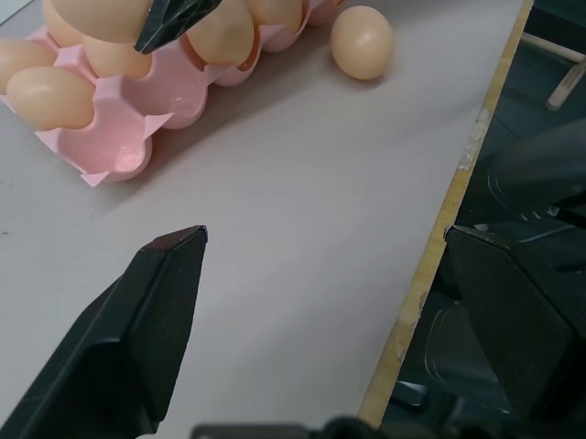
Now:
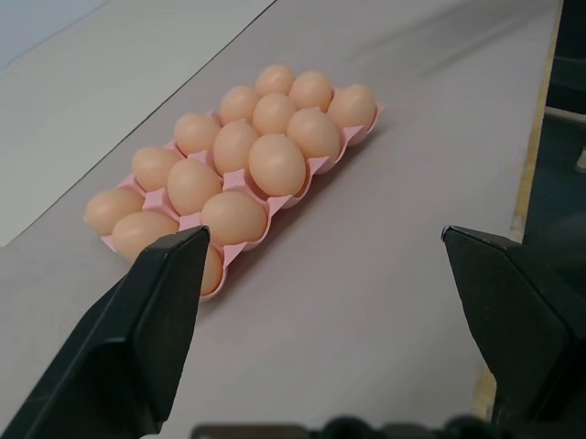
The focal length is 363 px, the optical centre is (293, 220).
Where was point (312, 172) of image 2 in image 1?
[263, 40]
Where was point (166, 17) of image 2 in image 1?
out of view
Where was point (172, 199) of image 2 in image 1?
[90, 58]
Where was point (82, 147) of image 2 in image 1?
out of view
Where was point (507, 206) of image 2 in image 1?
[474, 107]
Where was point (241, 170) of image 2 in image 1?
hidden
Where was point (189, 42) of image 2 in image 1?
out of view
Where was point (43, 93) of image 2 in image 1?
out of view
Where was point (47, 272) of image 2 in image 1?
out of view
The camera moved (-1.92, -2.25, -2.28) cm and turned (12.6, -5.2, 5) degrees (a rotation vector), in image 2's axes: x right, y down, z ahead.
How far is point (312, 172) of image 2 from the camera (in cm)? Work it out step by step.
Same point in image 1: (263, 40)
Lens distortion: small
Corrected for the turn = (263, 40) rotated by (-12.6, 5.2, -5) degrees = (286, 133)
Parallax in y = 133 − 172 = -39 px
Pixels from centre = 133 − 220 = -87 px
Depth = (focal length × move down − pixels from centre × move ahead) ÷ parallax = (363 × (-2.25) − (-87) × (-2.28)) ÷ (-39) = (-816.75 − 198.36) ÷ (-39) = -1015.11 ÷ (-39) = 26.0 cm
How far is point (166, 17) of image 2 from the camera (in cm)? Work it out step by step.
Same point in image 1: out of view, so can't triangulate
Depth ≈ 57.6 cm
